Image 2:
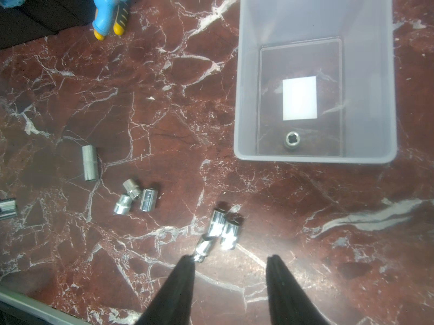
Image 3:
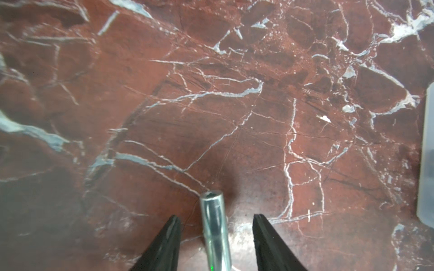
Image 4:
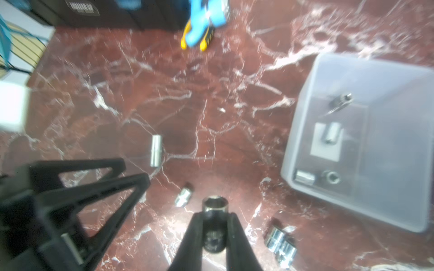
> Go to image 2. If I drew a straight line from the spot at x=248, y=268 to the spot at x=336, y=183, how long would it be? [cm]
Approximately 12.7 centimetres
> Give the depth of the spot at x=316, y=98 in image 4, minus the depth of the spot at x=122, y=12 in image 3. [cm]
12.0 centimetres
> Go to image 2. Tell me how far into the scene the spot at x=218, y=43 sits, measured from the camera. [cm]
Approximately 24.1 centimetres
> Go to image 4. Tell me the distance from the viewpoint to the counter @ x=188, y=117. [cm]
Approximately 26.4 centimetres
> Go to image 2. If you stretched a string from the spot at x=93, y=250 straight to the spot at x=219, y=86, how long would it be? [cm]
Approximately 27.8 centimetres
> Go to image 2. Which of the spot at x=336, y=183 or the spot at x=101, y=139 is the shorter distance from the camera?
The spot at x=336, y=183
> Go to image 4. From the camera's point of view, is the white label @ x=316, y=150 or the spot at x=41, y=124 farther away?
The spot at x=41, y=124
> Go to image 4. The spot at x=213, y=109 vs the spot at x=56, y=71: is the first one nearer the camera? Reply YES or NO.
YES
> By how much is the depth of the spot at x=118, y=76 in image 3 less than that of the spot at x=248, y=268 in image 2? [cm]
9.6 centimetres
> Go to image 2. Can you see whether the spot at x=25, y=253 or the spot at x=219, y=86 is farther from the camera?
The spot at x=25, y=253
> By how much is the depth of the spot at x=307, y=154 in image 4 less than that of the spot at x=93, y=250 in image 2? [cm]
5.8 centimetres
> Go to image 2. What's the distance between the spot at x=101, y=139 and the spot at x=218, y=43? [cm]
Approximately 21.6 centimetres
